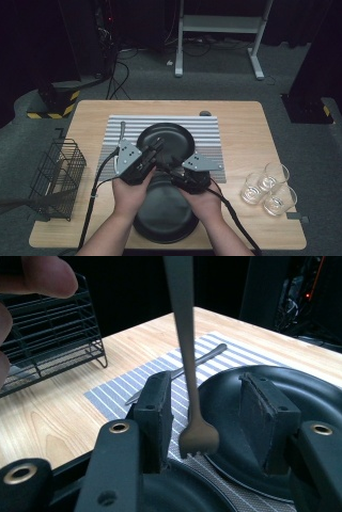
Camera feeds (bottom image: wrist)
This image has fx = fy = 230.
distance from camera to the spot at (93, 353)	17.7 inches
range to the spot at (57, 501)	2.2 inches
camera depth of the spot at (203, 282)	53.6 inches
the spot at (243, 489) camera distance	8.8 inches
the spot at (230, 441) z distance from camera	10.2 inches
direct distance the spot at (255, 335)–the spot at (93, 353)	13.0 inches
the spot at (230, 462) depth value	9.1 inches
